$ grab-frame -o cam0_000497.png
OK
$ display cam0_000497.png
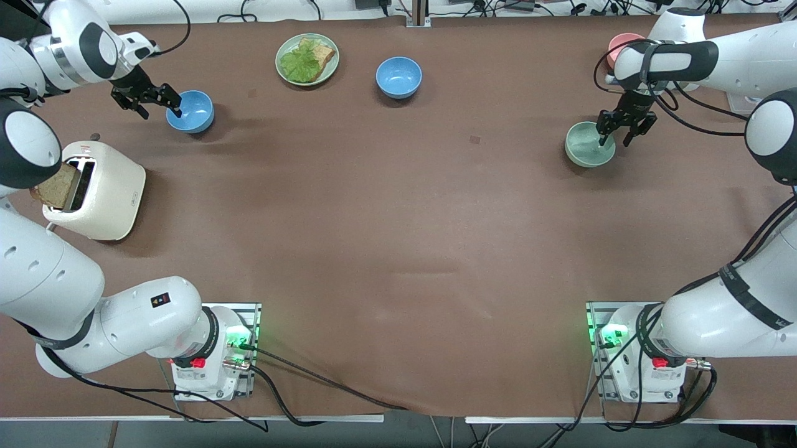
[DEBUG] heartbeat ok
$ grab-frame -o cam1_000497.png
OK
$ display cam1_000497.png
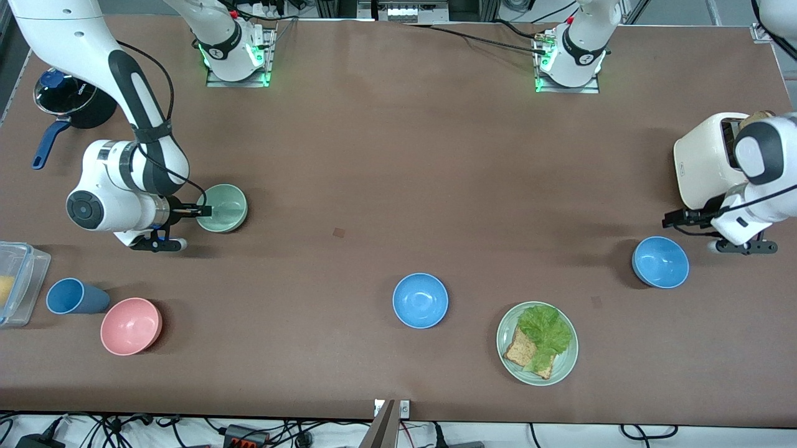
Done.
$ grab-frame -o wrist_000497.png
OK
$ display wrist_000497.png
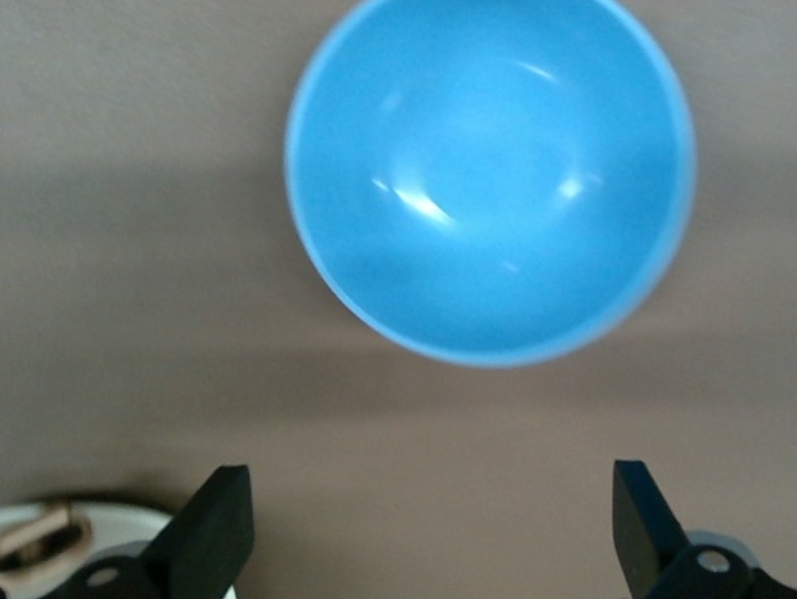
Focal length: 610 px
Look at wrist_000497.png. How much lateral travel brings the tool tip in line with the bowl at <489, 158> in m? right: 0.017
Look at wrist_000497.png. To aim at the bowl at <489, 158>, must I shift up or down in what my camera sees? up
